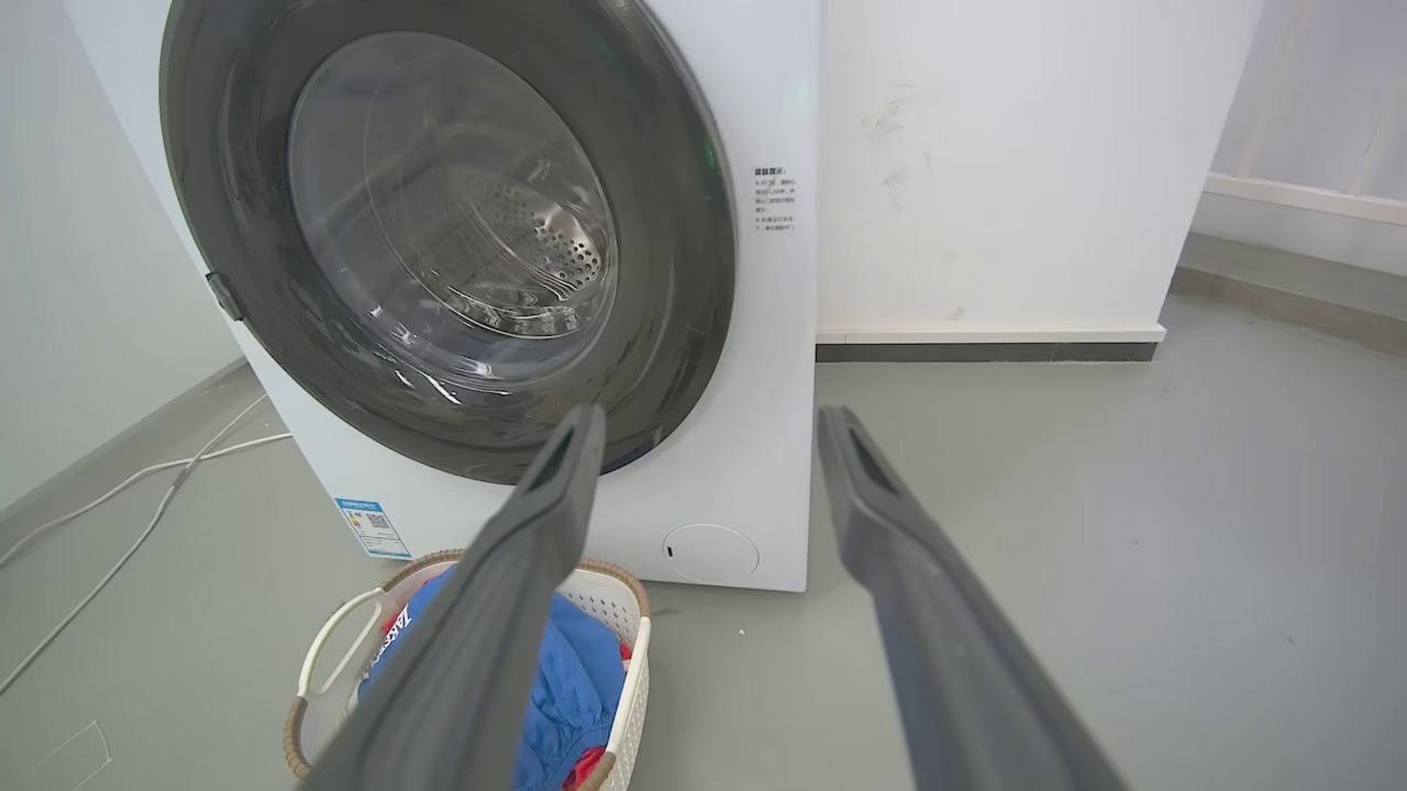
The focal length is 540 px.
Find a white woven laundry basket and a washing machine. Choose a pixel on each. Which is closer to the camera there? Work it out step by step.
White woven laundry basket: at (602, 589), depth ≈ 58.2 cm
Washing machine: at (486, 185), depth ≈ 47.1 cm
Comparison: 47.1 < 58.2
Closer to the camera: washing machine
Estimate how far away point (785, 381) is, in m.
0.49
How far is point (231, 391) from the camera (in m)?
1.27
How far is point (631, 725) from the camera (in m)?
0.46
